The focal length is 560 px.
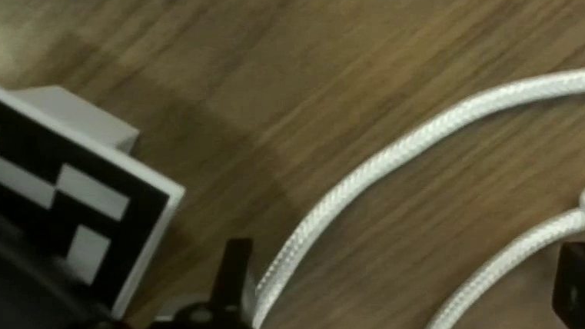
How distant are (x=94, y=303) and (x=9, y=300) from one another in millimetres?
31

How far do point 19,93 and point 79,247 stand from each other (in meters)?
0.044

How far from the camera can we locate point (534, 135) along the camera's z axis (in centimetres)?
15.8

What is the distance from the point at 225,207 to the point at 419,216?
57 mm

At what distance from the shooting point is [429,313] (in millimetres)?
173

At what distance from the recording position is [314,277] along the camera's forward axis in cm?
17.1

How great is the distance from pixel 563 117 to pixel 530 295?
2.16 inches

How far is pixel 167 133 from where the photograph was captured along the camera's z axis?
0.162 m

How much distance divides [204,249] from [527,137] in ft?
0.326

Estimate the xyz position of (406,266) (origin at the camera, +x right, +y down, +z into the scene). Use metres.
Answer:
(0.034, 0.031, 0.169)

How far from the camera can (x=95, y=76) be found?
15.9 centimetres

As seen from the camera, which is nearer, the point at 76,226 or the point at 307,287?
the point at 76,226

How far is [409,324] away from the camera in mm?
174

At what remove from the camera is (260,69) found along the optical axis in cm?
15.6

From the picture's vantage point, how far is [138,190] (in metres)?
0.137

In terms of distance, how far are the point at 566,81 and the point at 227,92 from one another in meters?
0.092

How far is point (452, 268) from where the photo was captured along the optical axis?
0.554 ft

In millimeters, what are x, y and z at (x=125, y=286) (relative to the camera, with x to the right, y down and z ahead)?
(-47, 34, 158)

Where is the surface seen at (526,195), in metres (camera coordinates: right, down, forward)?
(0.068, 0.009, 0.162)
